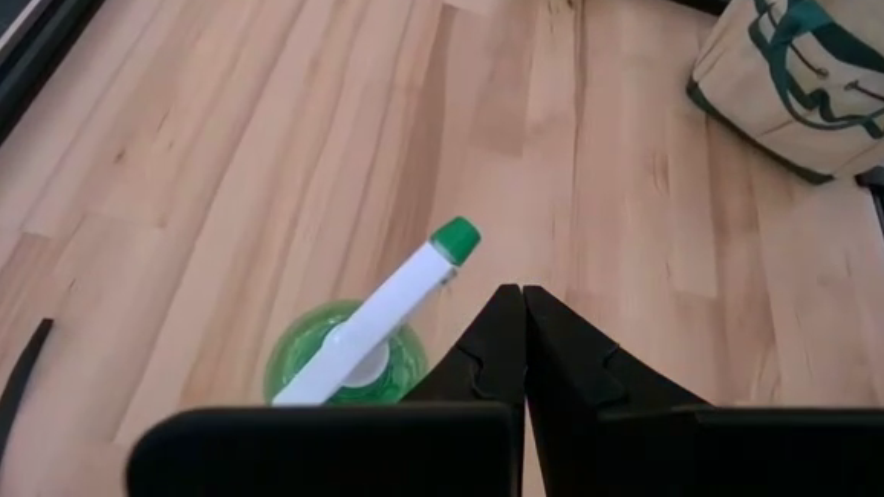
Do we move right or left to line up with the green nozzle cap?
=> left
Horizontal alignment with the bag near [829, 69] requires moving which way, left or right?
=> right
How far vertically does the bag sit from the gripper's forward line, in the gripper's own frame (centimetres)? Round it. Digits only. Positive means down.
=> -4
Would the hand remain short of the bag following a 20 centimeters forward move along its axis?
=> yes
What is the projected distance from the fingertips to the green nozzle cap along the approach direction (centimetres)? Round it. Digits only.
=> 7
